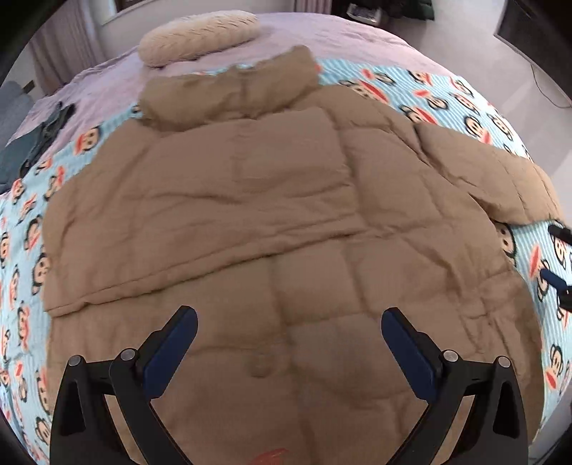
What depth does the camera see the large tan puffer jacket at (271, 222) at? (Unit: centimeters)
16.5 cm
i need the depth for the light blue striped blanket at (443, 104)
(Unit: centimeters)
29.7 cm
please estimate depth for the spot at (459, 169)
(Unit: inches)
7.8 in
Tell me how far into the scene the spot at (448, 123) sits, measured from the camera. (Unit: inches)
10.8 in
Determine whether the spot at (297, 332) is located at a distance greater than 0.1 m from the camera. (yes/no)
yes
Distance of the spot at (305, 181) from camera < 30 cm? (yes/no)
yes
